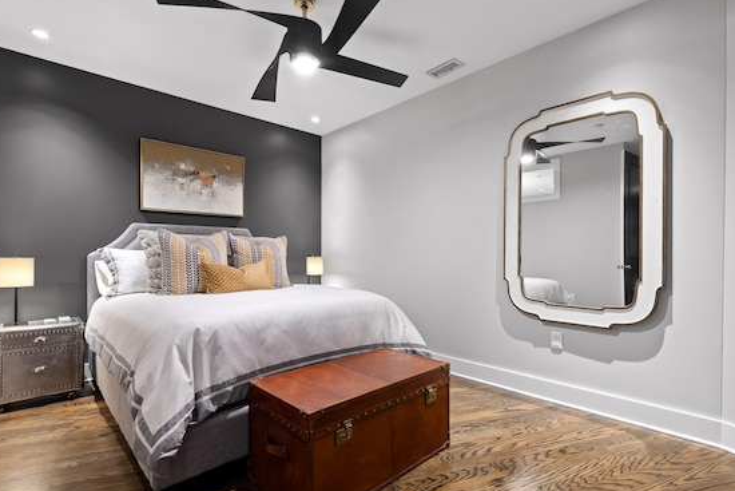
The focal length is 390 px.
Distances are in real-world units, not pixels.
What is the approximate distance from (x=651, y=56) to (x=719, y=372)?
72.0 inches

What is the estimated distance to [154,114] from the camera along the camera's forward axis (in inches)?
144

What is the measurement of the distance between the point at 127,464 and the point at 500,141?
3112mm

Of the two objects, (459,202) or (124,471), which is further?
(459,202)

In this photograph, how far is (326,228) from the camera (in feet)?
15.7

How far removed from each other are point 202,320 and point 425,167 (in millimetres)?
2483

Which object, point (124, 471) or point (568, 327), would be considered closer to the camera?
point (124, 471)

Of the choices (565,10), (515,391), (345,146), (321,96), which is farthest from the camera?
(345,146)

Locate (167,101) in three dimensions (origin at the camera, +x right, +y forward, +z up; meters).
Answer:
(-1.86, 3.73, 1.34)

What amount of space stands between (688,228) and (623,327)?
682mm

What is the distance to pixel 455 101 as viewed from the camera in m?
3.34

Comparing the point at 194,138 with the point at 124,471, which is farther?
the point at 194,138

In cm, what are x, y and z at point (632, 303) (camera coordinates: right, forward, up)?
(162, 225, -35)

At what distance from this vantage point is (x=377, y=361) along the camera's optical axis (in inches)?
80.6

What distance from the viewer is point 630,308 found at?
2.27m

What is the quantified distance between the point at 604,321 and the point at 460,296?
3.77 ft

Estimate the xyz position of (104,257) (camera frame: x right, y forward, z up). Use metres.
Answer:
(-2.03, 3.09, -0.10)

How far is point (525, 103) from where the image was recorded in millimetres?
2846

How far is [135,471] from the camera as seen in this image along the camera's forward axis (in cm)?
186

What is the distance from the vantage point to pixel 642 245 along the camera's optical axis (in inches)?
87.8

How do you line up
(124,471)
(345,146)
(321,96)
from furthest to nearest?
(345,146) → (321,96) → (124,471)

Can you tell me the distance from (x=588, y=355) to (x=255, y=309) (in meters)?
2.13

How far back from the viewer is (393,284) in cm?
391
